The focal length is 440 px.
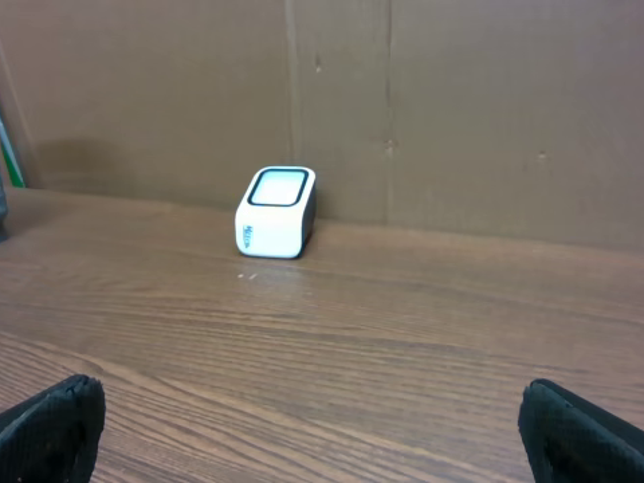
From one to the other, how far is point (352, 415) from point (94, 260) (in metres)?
0.433

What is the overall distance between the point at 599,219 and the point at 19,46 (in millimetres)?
1010

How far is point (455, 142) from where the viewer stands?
57.3 centimetres

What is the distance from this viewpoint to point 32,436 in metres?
0.072

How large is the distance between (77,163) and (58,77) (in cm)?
16.3

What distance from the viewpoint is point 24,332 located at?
0.442m

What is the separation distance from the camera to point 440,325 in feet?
1.395

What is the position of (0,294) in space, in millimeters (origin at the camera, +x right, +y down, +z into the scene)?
(-387, 64, 513)

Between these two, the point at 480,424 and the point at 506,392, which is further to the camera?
the point at 506,392

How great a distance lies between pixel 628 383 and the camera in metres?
0.347

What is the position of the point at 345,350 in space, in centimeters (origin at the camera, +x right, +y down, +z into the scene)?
(2.1, 9.9, 39.7)

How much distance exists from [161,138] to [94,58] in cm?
18.0

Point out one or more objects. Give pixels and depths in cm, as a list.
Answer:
- brown cardboard wall (494,109): 54.0 cm
- scanner (278,212): 55.3 cm

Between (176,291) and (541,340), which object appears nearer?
(541,340)

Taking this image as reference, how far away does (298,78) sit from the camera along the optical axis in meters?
0.617

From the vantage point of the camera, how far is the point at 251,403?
0.344 metres

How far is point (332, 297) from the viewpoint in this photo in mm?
481
